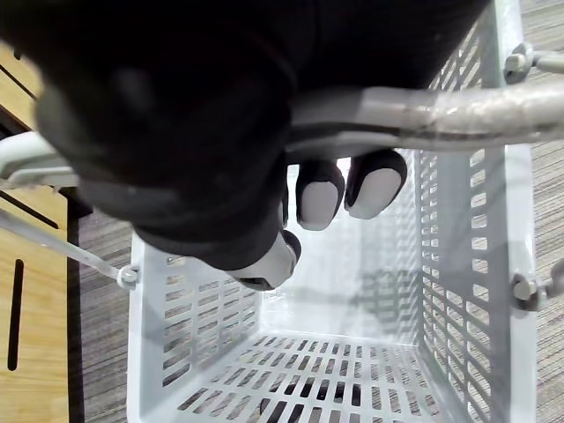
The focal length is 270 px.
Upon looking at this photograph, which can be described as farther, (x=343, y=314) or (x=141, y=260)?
(x=343, y=314)

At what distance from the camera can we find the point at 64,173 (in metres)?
0.077

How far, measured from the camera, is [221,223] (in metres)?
0.067

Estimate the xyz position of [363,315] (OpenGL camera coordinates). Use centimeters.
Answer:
(11.4, -11.9, -34.1)

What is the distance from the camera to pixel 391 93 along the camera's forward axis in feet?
0.197

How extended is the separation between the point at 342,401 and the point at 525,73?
0.250m

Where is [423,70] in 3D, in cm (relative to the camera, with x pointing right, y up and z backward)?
(3.5, 3.5, -6.2)

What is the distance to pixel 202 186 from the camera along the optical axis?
0.185 ft

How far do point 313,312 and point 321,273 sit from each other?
0.052m

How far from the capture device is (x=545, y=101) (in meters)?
0.052

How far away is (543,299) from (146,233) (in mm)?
158

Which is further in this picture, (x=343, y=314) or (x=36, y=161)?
(x=343, y=314)

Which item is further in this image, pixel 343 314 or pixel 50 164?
pixel 343 314

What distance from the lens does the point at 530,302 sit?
0.383 ft

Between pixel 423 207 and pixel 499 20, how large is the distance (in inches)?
9.08

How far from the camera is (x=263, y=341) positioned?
330mm

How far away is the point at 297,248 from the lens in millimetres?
109

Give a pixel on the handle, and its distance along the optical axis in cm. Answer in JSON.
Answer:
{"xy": [424, 110], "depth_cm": 5.9}
